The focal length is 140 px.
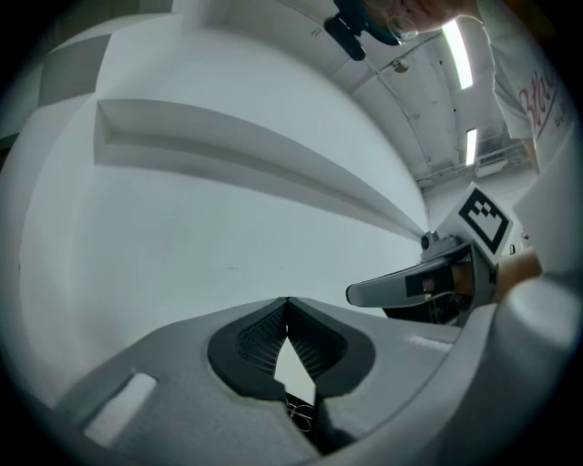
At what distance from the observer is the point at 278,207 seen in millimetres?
535

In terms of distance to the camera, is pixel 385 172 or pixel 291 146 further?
pixel 385 172

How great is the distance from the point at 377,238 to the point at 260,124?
106.6 cm

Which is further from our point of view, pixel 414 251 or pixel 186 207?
pixel 414 251

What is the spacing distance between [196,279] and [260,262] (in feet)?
0.691

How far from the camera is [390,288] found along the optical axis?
0.102 meters

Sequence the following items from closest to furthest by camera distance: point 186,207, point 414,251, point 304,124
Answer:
point 186,207
point 304,124
point 414,251

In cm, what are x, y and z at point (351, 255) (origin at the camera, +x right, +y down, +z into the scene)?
(34.1, 13.8, 74.0)

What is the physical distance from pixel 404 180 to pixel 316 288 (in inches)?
80.21

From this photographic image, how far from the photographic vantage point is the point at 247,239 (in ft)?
1.467

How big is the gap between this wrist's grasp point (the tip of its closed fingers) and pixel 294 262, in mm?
426

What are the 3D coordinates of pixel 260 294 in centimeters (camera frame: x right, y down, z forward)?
(-10.5, 21.4, 43.3)

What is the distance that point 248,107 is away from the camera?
35.0 cm

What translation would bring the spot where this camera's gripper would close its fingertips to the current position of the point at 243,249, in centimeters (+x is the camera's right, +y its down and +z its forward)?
(-16.4, 0.8, 32.4)

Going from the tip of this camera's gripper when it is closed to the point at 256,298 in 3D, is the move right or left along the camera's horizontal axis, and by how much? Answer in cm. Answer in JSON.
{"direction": "left", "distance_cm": 12.4}

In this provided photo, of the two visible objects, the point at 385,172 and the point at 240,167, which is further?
the point at 385,172

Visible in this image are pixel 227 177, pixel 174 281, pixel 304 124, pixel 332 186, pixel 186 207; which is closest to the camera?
pixel 174 281

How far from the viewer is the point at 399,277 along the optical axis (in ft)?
0.326

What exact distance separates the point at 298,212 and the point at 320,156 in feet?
0.821

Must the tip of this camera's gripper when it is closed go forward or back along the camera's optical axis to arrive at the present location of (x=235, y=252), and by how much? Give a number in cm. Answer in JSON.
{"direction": "forward", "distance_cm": 30.8}

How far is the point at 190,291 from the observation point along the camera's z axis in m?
0.323

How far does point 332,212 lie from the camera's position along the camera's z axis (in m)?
0.714

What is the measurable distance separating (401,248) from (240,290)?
169.0cm

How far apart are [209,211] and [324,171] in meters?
0.510

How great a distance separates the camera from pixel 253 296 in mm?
421

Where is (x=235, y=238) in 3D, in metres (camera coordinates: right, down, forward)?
(-0.181, 0.025, 0.427)

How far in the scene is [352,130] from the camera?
2.629 ft
